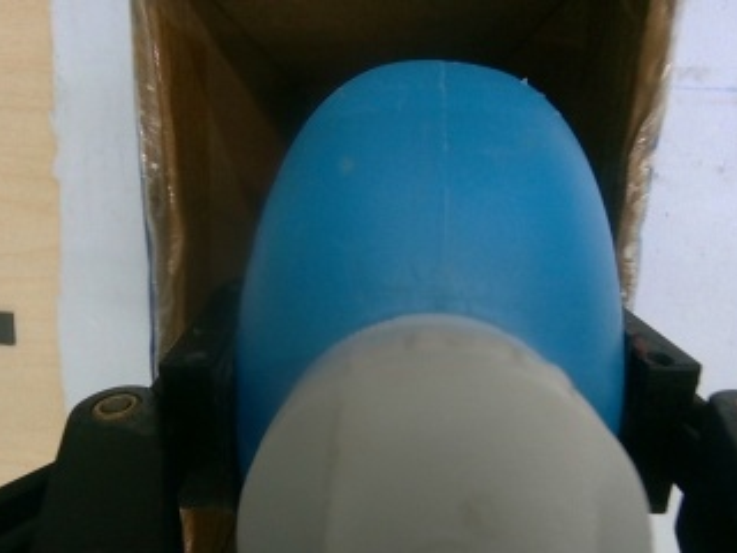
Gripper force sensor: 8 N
Question: Now find how far the blue bottle at pixel (441, 217) is from the white cap at pixel (441, 459). (Unit: millimeters) Use a full sentence.
Answer: In the real scene, the white cap at pixel (441, 459) and the blue bottle at pixel (441, 217) are separated by 33 millimeters, point to point.

Question: i need the depth for the spot at (28, 146)
(Unit: millimeters) Use a full sentence.
Answer: The distance between the lens and the spot at (28, 146) is 282 millimeters.

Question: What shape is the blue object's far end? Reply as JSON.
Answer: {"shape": "rounded"}

Question: Estimate the camera's range to the blue bottle at pixel (441, 217). (Unit: millimeters) Use a full sentence.
Answer: From the viewpoint of this photo, the blue bottle at pixel (441, 217) is 68 millimeters away.

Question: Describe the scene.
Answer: A black gripper holds a smooth blue object with a whitish, rounded part nearest the camera. Below it is an open brown box with tape along its edges. Pale surfaces and a strip of light wood can be seen around the box.

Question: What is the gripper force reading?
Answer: 8 N

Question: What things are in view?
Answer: Blue and white bottle-like object, cardboard box, black gripper

Question: For this image, determine the depth of the spot at (705, 40). (Unit: millimeters) Use a full sentence.
Answer: The picture puts the spot at (705, 40) at a depth of 241 millimeters.

